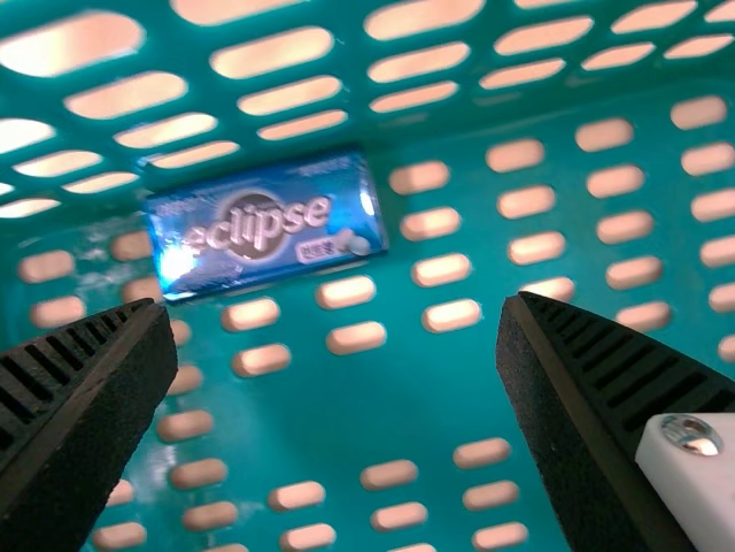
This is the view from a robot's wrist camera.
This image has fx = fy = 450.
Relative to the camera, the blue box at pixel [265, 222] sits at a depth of 14.7 centimetres.
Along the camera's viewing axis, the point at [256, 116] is 12.1 centimetres out.
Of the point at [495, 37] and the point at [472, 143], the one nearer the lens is the point at [495, 37].
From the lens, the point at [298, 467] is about 17.4 centimetres away.
